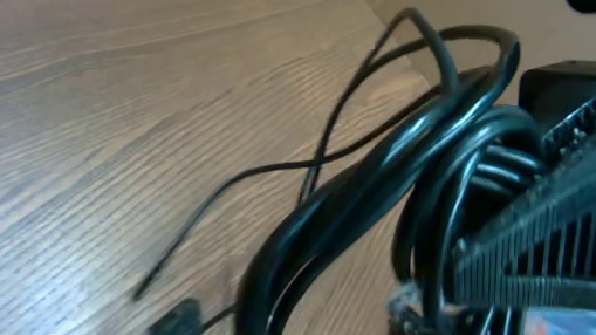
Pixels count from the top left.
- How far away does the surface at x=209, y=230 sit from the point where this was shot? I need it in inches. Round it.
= 16
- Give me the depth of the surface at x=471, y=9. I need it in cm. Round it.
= 75
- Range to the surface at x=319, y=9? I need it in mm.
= 729
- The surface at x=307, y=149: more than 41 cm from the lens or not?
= Yes
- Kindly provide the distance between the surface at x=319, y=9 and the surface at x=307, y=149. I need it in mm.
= 328
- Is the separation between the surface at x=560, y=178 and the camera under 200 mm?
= Yes
